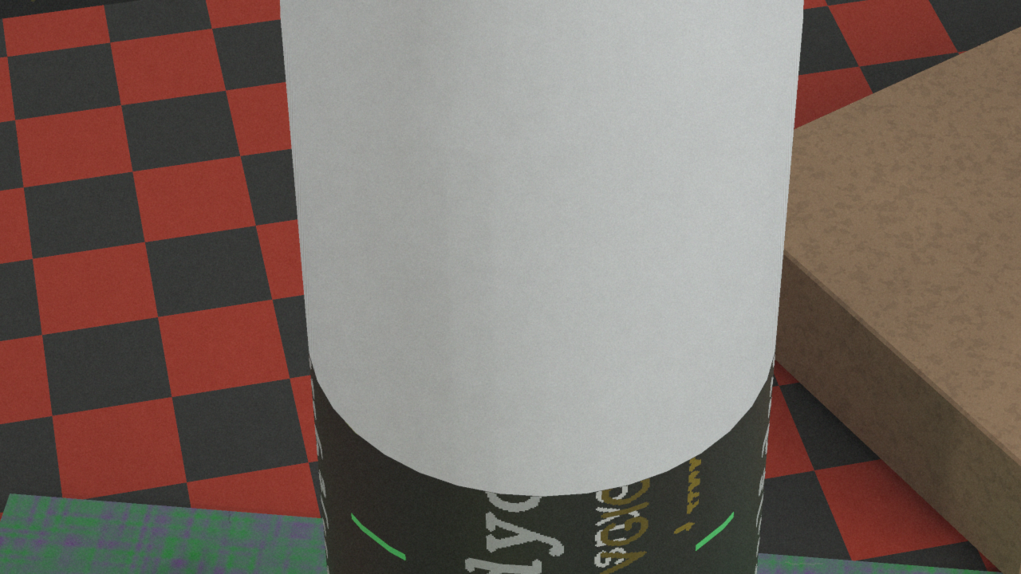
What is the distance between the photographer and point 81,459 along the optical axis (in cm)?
68.2

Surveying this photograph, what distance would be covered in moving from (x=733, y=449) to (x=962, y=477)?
18.6 cm

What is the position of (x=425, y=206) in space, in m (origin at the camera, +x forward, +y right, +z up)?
(0.418, -0.014, 0.013)

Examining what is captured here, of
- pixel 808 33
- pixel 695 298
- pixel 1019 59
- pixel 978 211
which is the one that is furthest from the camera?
pixel 808 33

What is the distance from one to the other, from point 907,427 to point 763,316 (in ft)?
0.676

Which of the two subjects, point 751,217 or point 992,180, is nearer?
point 751,217

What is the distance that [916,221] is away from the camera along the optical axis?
0.685 m

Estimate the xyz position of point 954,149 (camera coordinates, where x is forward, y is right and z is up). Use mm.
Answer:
(706, 120, 37)

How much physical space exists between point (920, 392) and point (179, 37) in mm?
286

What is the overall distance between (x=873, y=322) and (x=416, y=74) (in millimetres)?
275

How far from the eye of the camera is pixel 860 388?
2.199ft

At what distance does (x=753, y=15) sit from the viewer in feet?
1.367

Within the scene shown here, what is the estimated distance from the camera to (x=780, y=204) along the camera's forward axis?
0.449 meters

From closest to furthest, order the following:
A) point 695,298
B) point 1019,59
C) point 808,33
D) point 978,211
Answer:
point 695,298 < point 978,211 < point 1019,59 < point 808,33

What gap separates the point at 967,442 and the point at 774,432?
0.217ft

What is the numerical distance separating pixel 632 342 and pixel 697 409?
0.088 feet

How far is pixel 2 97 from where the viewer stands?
79.4 cm

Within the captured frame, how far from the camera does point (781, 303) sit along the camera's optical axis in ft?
2.257

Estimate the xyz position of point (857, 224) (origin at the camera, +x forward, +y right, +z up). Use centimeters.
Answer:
(68.4, 9.1, 1.6)

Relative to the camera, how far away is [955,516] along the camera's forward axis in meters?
0.655

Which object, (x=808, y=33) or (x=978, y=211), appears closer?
(x=978, y=211)

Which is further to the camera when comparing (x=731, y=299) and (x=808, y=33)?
(x=808, y=33)

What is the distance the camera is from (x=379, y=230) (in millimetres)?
428
